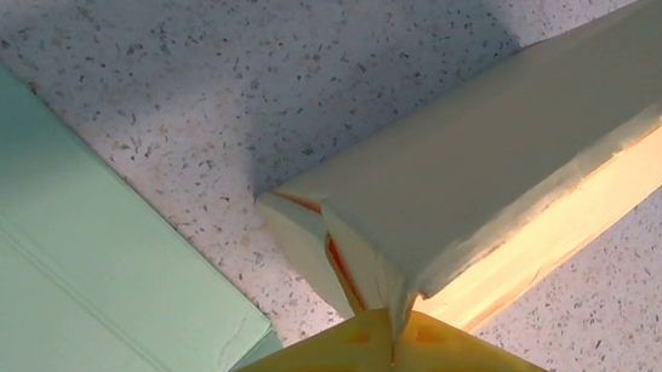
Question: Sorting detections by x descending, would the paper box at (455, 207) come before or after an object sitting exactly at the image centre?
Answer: Before

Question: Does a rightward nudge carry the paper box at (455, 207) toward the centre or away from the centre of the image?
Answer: Away from the centre

